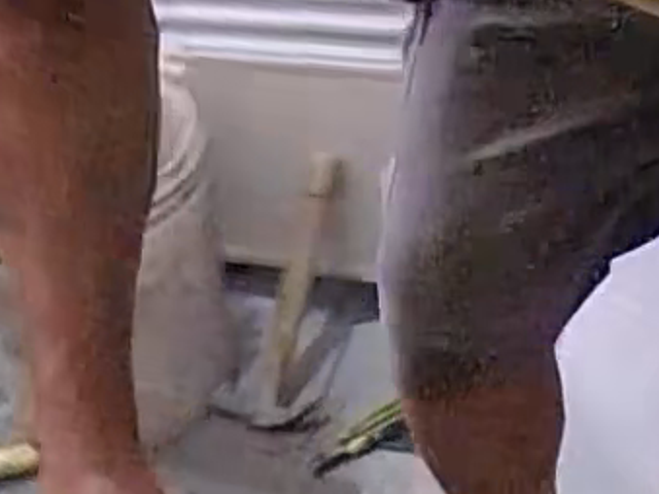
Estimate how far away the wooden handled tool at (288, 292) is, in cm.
121.2
